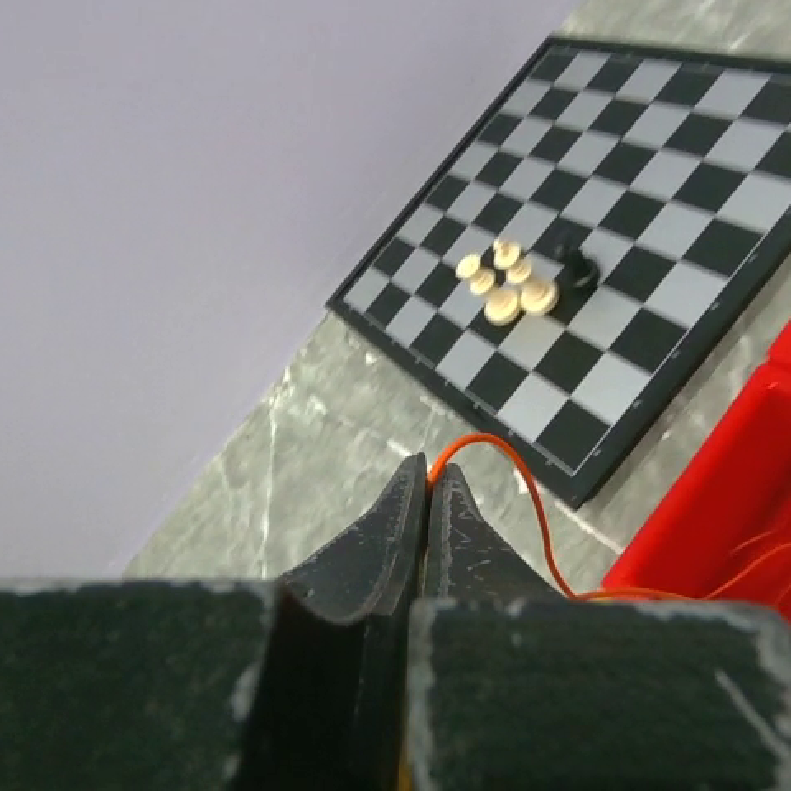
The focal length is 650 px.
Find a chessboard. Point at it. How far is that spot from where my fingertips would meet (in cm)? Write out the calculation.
Where the fingertips would meet: pixel (436, 476), depth ≈ 14.9 cm
Chessboard: pixel (686, 165), depth ≈ 42.4 cm
Forward = object depth - fingertip depth = 42.4 - 14.9 = 27.5 cm
Right of the fingertips ≈ 15.4 cm
Down from the fingertips ≈ -17.2 cm
Straight-line distance = √(forward² + right² + down²) = √(27.5² + 15.4² + (-17.2)²) = 35.9 cm
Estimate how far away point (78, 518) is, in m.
0.551
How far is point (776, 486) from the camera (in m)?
0.314
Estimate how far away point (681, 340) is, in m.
0.369
